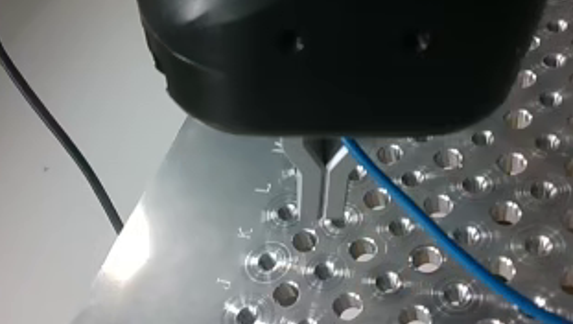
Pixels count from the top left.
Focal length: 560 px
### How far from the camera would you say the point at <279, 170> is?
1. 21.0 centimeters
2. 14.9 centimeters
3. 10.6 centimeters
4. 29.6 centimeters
1

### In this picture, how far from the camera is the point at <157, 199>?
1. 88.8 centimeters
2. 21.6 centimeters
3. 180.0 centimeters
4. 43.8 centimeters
2

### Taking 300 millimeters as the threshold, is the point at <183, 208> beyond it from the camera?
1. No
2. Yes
1

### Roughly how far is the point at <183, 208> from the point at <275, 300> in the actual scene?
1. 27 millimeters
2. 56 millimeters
2

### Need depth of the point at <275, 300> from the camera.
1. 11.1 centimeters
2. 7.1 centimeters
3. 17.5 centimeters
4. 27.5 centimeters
3

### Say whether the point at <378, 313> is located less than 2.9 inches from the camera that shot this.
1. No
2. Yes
1

